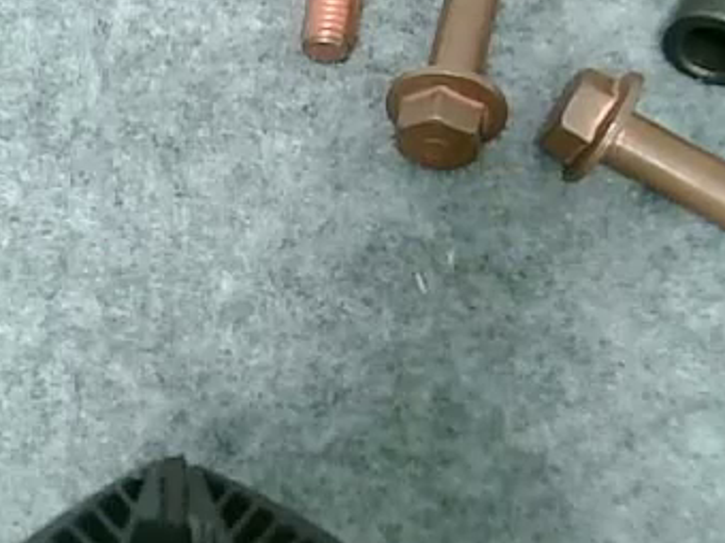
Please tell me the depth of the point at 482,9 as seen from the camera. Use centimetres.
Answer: 17.8 centimeters.
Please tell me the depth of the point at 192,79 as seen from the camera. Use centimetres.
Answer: 17.7 centimeters.
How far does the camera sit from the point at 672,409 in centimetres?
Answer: 16.9 centimeters.
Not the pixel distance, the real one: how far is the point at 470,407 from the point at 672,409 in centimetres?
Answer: 3.4 centimeters.
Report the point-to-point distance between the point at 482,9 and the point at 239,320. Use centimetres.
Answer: 7.0 centimeters.
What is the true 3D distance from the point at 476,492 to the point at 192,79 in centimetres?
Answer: 8.9 centimeters.
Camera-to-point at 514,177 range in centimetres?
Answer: 18.0 centimeters.
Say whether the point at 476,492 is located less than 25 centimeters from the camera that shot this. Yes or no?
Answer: Yes.
